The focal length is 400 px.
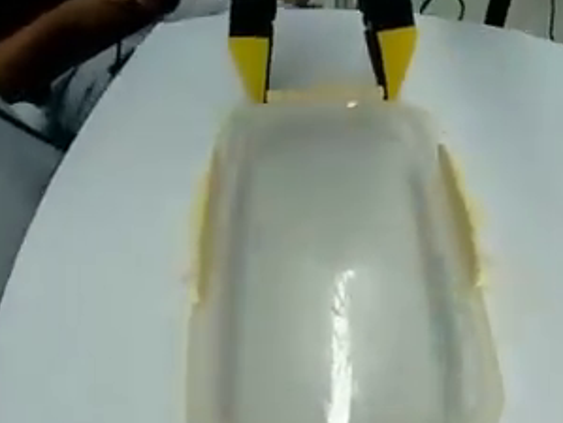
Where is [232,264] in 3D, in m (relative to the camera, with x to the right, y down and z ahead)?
(-0.022, 0.023, 0.175)

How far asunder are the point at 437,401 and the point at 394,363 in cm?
2.3

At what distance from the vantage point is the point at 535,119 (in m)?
0.25

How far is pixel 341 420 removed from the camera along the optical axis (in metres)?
0.13

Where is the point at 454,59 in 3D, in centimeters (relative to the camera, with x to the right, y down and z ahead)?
(14.1, -13.8, 30.2)

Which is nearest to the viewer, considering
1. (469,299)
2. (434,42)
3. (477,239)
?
(469,299)

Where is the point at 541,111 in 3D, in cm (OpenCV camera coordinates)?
(19.7, -8.8, 25.7)

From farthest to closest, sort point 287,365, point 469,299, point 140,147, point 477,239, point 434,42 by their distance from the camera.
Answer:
1. point 434,42
2. point 140,147
3. point 477,239
4. point 469,299
5. point 287,365

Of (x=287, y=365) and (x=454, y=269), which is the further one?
(x=454, y=269)

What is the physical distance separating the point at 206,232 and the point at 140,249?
1.89 inches

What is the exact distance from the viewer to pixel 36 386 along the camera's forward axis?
173mm

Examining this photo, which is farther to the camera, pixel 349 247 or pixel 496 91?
pixel 496 91

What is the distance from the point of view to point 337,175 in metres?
0.20

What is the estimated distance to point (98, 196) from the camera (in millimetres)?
245

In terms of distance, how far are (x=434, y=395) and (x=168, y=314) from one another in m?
0.13

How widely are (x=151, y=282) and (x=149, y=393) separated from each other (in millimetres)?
59

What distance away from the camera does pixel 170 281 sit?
0.656 ft

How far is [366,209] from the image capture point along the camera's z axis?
0.607 feet

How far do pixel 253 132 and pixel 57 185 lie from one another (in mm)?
156

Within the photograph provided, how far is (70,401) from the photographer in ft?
0.55

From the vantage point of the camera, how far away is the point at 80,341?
186mm

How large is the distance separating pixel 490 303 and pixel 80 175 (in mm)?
275

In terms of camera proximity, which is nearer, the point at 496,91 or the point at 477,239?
the point at 477,239
